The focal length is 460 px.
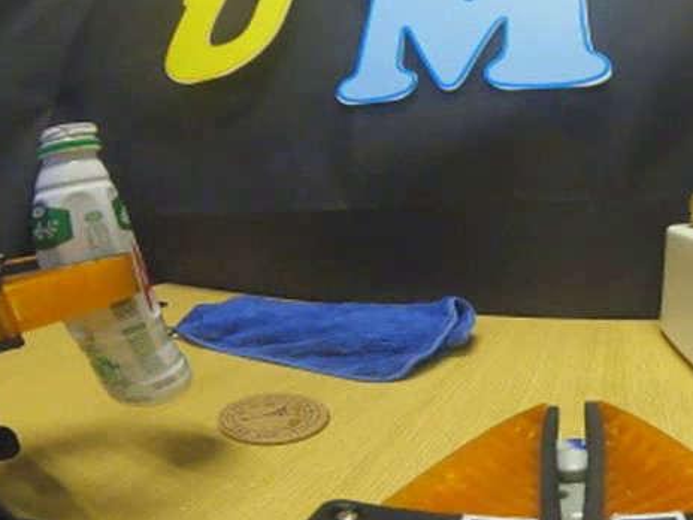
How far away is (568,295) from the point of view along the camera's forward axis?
1.713ft

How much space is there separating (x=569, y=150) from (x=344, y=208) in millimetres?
306

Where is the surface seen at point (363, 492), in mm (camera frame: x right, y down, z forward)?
(-5, 163, 252)

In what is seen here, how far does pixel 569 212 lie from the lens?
494 mm

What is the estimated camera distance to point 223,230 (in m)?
0.749

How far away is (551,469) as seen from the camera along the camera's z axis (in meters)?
0.090

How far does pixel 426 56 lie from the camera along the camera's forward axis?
1.706 feet

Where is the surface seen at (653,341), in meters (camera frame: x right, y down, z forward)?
(0.340, 0.110, 0.420)

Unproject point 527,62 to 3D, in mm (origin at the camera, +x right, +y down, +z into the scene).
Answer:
(198, -278, 471)

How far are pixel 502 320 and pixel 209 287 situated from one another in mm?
533

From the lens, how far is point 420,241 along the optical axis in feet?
1.925

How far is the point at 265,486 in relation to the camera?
0.262m

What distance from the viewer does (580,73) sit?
44.7 centimetres

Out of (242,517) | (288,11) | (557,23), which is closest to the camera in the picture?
(242,517)

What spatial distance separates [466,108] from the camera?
51.5cm

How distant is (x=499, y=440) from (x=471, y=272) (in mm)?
474

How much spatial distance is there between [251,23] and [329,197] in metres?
0.363

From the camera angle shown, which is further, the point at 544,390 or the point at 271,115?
the point at 271,115

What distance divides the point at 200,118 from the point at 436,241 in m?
0.466

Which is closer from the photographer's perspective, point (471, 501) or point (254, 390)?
point (471, 501)

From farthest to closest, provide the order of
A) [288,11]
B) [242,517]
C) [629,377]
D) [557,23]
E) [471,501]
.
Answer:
[288,11]
[557,23]
[629,377]
[242,517]
[471,501]

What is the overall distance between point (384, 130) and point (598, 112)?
26.9 centimetres

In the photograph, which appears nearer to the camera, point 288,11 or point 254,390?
point 254,390
